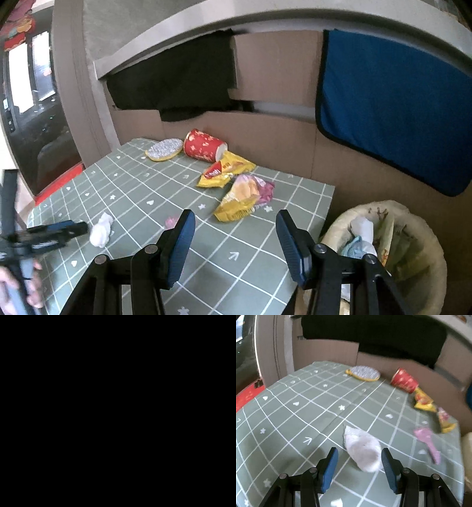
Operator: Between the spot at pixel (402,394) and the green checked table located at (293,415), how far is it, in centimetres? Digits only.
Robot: 31
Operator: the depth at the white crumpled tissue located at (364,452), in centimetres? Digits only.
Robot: 15
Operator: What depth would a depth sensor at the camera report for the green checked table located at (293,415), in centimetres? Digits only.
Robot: 19
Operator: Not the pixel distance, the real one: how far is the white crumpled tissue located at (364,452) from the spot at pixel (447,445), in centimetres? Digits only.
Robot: 23
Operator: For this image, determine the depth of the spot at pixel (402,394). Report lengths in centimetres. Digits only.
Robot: 32
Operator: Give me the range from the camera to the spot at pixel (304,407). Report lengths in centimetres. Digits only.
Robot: 21
